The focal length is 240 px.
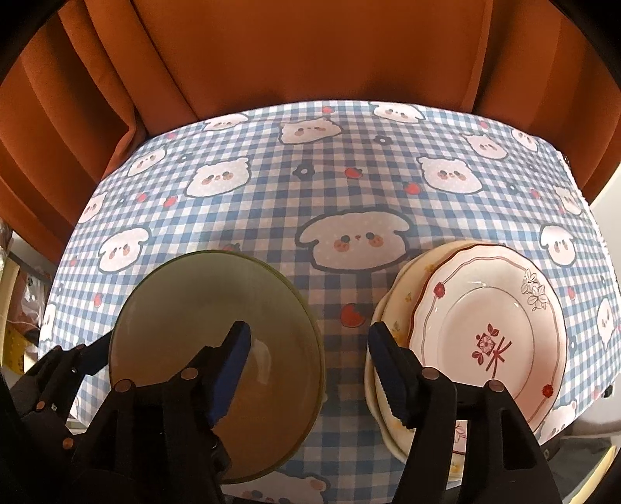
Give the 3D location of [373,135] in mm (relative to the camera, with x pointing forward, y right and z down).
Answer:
(333, 104, -209)

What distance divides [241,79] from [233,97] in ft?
0.157

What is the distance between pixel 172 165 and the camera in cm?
35.2

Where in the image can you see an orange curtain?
[310, 58]

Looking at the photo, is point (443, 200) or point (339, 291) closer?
point (339, 291)

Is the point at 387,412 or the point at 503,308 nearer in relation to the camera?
the point at 387,412

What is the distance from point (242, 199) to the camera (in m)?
0.287

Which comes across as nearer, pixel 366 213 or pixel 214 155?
pixel 366 213

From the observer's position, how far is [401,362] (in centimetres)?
8.4

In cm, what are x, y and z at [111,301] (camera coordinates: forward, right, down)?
(23.7, -26.5, 4.7)

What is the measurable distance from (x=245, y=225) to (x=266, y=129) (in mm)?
213

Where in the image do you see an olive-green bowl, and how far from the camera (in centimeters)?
(193,310), 13.8 centimeters

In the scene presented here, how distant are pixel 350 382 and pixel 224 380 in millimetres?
135

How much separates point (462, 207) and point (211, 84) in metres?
0.488

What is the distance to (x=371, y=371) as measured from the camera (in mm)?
152

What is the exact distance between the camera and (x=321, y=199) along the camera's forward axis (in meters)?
0.275

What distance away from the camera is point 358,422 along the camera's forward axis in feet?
0.544

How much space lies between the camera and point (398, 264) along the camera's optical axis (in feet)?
0.748

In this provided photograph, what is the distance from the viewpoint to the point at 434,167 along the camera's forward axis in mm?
292
